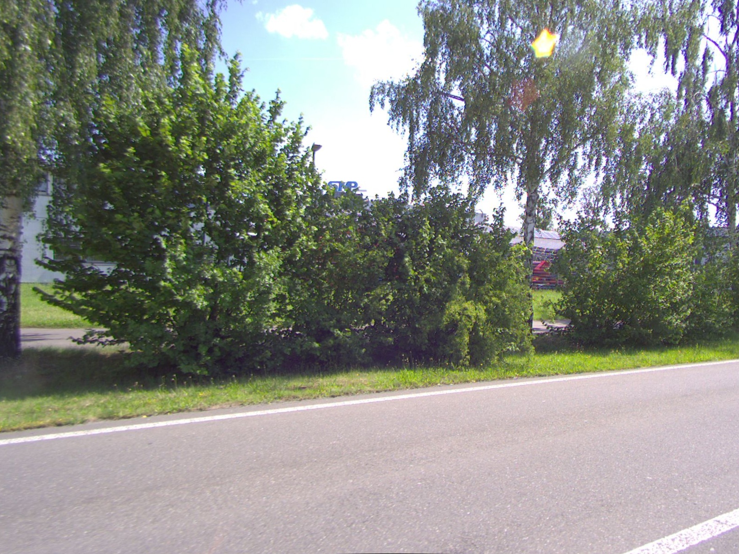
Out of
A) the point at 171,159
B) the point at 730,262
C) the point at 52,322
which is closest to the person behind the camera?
the point at 171,159

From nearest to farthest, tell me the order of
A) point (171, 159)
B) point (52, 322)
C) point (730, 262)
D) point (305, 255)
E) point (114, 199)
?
point (171, 159) → point (114, 199) → point (305, 255) → point (52, 322) → point (730, 262)

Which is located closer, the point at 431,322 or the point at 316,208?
the point at 431,322

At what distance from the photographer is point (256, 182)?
22.5 feet

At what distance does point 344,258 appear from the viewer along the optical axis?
297 inches

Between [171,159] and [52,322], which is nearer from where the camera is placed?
[171,159]

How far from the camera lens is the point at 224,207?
6641 mm

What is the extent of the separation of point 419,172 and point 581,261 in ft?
14.1

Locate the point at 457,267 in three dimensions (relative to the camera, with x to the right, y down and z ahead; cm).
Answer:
(181, -19, 919)

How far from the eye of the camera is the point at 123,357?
23.2 ft

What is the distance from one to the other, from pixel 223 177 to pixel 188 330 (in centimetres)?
220

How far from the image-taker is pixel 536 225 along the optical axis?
1233cm

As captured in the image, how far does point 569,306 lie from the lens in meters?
10.4

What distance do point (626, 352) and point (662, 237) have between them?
3.05 m

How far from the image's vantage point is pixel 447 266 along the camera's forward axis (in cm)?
886

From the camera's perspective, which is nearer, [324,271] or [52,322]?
[324,271]

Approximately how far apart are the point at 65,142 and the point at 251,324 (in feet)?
11.7

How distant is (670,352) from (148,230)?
9.77 m

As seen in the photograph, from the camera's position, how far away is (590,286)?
10.5 m

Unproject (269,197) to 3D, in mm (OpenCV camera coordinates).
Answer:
(-1583, -1219, 7363)

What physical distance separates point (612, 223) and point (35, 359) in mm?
12617

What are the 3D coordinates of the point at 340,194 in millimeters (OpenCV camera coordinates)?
(-512, -1447, 8326)

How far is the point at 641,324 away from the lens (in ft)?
37.1
